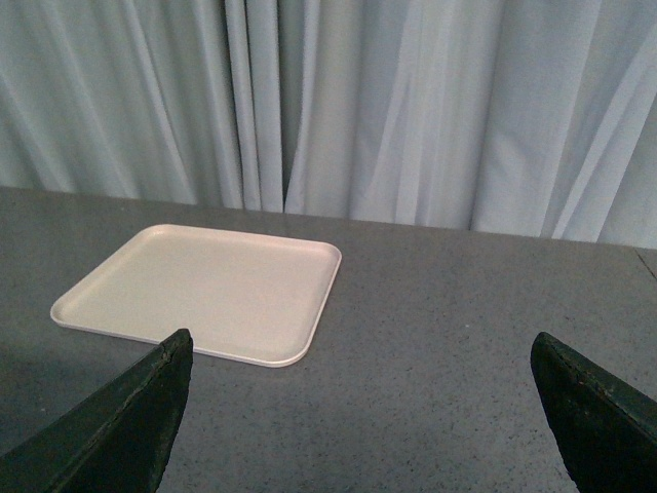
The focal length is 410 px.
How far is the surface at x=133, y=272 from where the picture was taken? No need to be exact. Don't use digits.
Fifty-five centimetres.

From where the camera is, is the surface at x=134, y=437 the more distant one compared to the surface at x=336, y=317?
No.

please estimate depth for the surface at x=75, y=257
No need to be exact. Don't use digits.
Fifty-nine centimetres.

